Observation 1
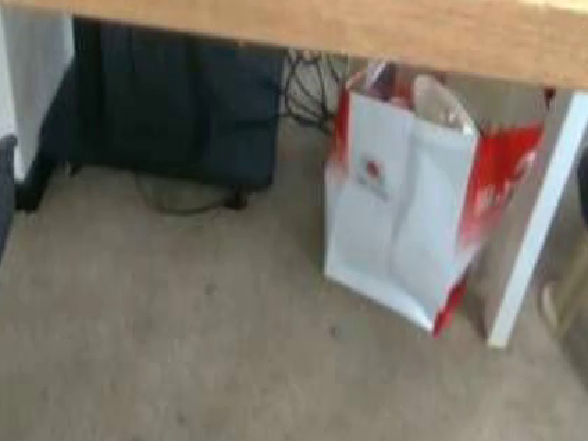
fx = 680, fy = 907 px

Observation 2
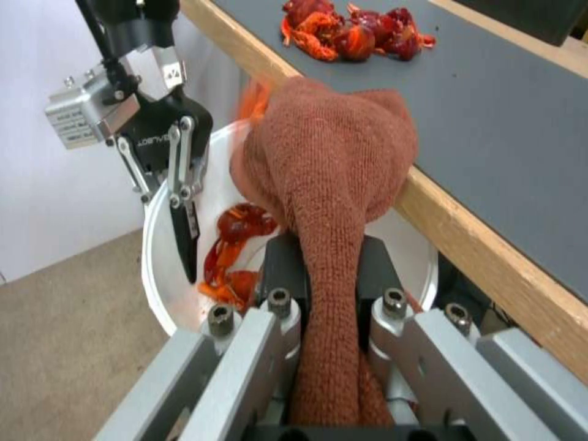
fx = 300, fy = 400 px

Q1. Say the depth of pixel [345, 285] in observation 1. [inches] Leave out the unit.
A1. 44.7

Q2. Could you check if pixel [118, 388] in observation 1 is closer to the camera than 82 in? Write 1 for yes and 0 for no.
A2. 1

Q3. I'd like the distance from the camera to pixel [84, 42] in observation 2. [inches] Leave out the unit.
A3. 28.4

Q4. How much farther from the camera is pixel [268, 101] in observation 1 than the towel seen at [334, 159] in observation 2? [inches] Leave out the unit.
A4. 44.6

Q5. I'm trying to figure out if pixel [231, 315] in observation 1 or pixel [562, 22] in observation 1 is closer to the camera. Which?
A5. pixel [562, 22] in observation 1

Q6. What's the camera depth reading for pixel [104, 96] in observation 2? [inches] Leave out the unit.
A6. 7.4

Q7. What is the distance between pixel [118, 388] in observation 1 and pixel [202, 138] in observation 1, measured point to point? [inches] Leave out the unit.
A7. 14.7

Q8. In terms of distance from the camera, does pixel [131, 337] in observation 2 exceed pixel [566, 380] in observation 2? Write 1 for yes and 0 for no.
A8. 1

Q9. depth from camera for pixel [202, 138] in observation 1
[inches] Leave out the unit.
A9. 47.2

